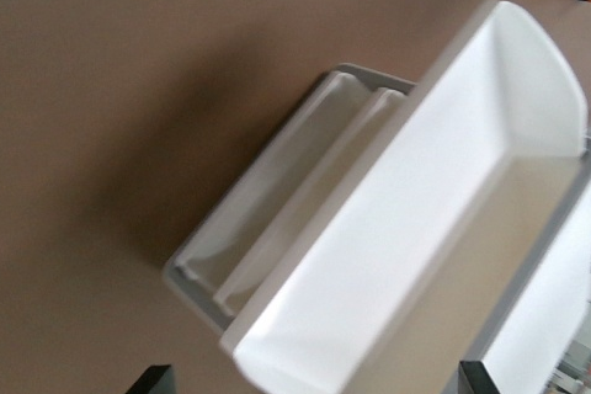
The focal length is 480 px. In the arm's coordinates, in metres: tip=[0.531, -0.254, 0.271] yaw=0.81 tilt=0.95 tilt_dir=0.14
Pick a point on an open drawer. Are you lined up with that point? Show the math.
Open drawer: at (445, 259)
Going straight down, the gripper lands at: (29, 128)
Error right in the image ≈ 0.190 m
Error up in the image ≈ -0.120 m
Image right, in the arm's axes = (cos(yaw), sin(yaw)) = (cos(0.81), sin(0.81)) = (0.689, 0.724)
Image up, in the arm's axes = (-sin(yaw), cos(yaw)) = (-0.724, 0.689)
Move = error right × image right + error up × image up = 0.190 × (0.689, 0.724) + (-0.120) × (-0.724, 0.689) = (0.218, 0.055) m
Target = tip + move = (0.531, -0.254) + (0.218, 0.055) = (0.749, -0.199) m
Distance to move = √(0.218² + 0.055²) = 0.225 m
Lined up (within 0.02 m)? 0.225 ≥ 0.02, so no
